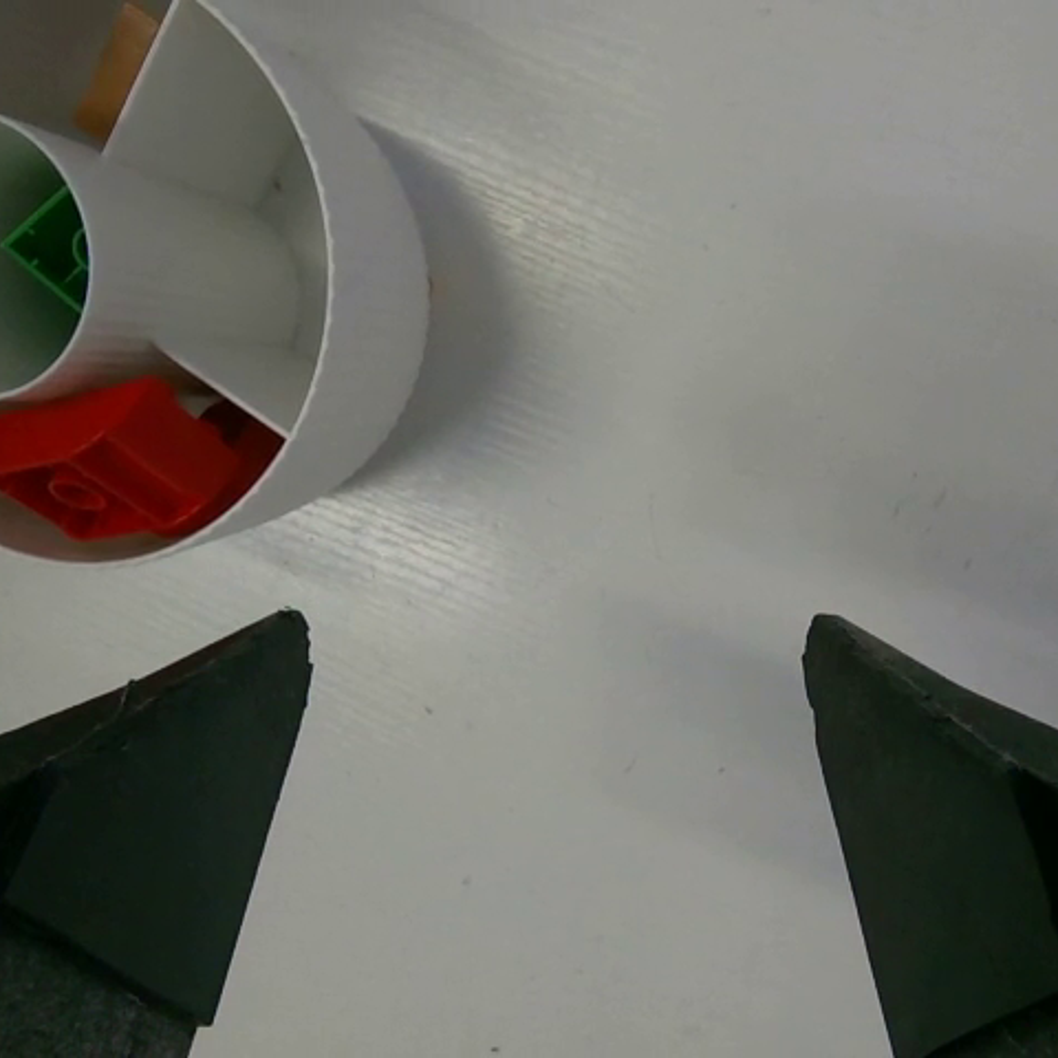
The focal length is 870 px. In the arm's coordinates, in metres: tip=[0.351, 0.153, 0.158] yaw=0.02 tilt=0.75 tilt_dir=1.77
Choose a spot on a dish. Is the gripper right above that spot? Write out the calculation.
Dish: at (358, 287)
Where the gripper would land: (645, 518)
Offset right in the image: about -0.062 m
Offset up in the image: about 0.067 m
Image right, in the arm's axes = (cos(yaw), sin(yaw)) = (cos(0.02), sin(0.02)) = (1.000, 0.020)
Image up, in the arm's axes = (-sin(yaw), cos(yaw)) = (-0.020, 1.000)
Move = offset right * image right + offset up * image up = -0.062 * (1.000, 0.020) + 0.067 * (-0.020, 1.000) = (-0.063, 0.066) m
Goal = tip + move = (0.351, 0.153) + (-0.063, 0.066) = (0.288, 0.219) m
Distance to move = sqrt((-0.063)^2 + 0.066^2) = 0.091 m
Lined up (within 0.02 m)? 0.091 >= 0.02, so no
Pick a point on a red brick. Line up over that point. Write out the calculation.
Red brick: at (93, 459)
Where the gripper would land: (645, 518)
Offset right in the image: about -0.112 m
Offset up in the image: about 0.026 m
Image right, in the arm's axes = (cos(yaw), sin(yaw)) = (cos(0.02), sin(0.02)) = (1.000, 0.020)
Image up, in the arm's axes = (-sin(yaw), cos(yaw)) = (-0.020, 1.000)
Move = offset right * image right + offset up * image up = -0.112 * (1.000, 0.020) + 0.026 * (-0.020, 1.000) = (-0.113, 0.024) m
Goal = tip + move = (0.351, 0.153) + (-0.113, 0.024) = (0.238, 0.177) m
Distance to move = sqrt((-0.113)^2 + 0.024^2) = 0.116 m
Already lined up (within 0.02 m)? 0.116 >= 0.02, so no
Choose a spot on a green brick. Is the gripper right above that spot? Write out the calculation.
Green brick: at (49, 239)
Where the gripper would land: (645, 518)
Offset right in the image: about -0.142 m
Offset up in the image: about 0.081 m
Image right, in the arm's axes = (cos(yaw), sin(yaw)) = (cos(0.02), sin(0.02)) = (1.000, 0.020)
Image up, in the arm's axes = (-sin(yaw), cos(yaw)) = (-0.020, 1.000)
Move = offset right * image right + offset up * image up = -0.142 * (1.000, 0.020) + 0.081 * (-0.020, 1.000) = (-0.144, 0.078) m
Goal = tip + move = (0.351, 0.153) + (-0.144, 0.078) = (0.207, 0.231) m
Distance to move = sqrt((-0.144)^2 + 0.078^2) = 0.164 m
Lined up (within 0.02 m)? 0.164 >= 0.02, so no
